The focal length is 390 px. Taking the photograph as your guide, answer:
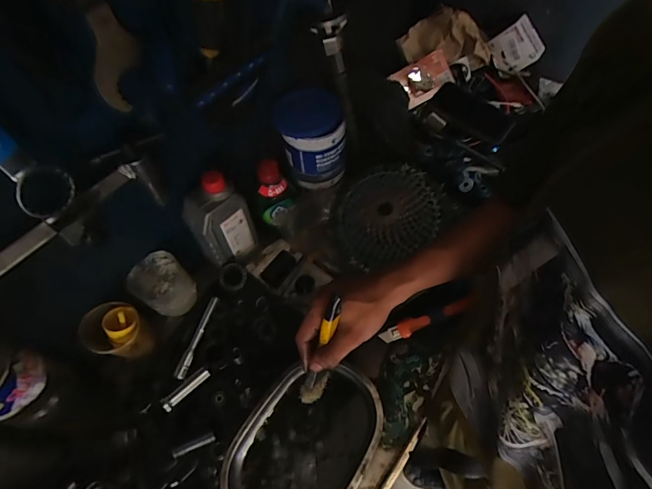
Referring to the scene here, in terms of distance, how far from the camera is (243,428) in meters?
0.50

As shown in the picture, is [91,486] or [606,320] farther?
[91,486]

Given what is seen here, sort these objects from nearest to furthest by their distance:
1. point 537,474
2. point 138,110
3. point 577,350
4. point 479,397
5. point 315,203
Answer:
point 577,350 → point 537,474 → point 479,397 → point 138,110 → point 315,203

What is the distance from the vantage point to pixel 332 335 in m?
0.44

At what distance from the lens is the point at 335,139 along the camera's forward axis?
0.58m

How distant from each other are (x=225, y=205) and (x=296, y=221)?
5.94 inches

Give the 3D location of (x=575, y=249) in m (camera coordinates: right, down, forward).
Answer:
(0.151, 0.003, 0.229)

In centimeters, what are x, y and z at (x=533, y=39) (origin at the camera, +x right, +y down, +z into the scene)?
(39.6, -38.9, 72.3)

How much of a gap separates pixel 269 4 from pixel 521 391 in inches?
19.65

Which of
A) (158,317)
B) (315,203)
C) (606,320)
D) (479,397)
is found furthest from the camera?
(315,203)

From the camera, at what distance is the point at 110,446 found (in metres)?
0.51

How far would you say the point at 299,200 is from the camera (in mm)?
641

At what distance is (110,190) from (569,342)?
0.46 metres

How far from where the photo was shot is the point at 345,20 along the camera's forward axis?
521mm

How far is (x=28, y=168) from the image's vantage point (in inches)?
14.33

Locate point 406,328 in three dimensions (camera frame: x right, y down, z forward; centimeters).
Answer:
(11.9, 12.3, 56.3)

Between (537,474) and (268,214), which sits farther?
(268,214)

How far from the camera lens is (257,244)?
0.67 meters

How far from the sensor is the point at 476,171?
639 millimetres

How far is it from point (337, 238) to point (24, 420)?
454 millimetres

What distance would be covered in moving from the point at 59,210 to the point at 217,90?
0.21 m

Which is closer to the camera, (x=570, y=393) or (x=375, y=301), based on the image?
(x=570, y=393)

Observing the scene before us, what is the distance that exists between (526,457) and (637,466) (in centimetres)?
13.0
